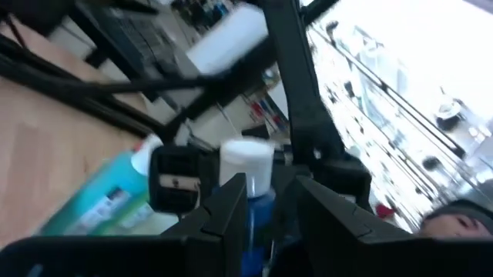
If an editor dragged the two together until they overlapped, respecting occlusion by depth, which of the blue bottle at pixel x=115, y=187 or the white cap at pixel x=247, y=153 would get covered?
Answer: the blue bottle
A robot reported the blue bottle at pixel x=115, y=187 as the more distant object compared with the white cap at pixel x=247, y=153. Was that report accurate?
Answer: yes
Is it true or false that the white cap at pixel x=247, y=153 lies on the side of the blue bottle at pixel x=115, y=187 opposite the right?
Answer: false
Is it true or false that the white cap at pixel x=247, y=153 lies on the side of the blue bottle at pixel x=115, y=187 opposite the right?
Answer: false
